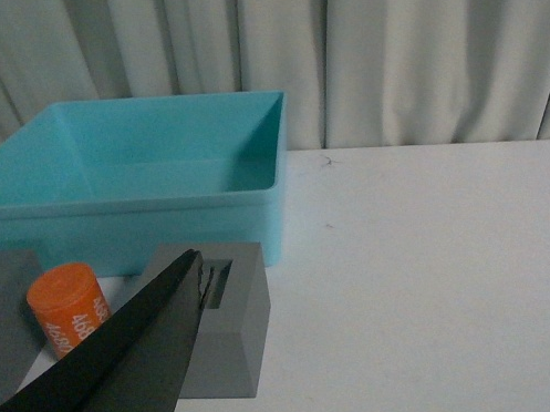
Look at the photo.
Depth aside, aligning with the orange cylinder needs a move of twenty centimetres left and nineteen centimetres down.
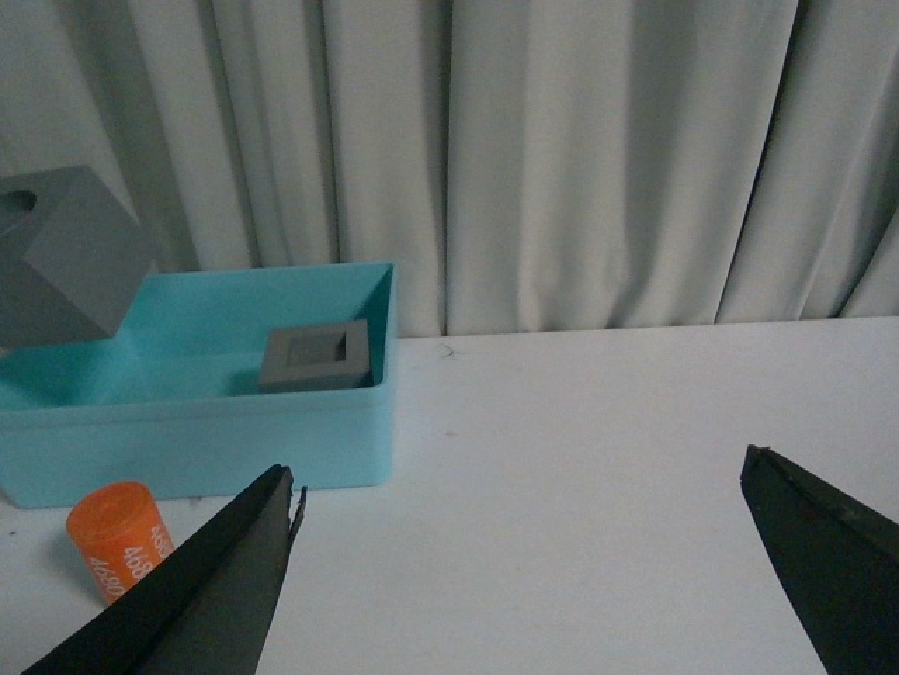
Depth aside, aligning with the orange cylinder needs a move of twenty centimetres left and nineteen centimetres down.
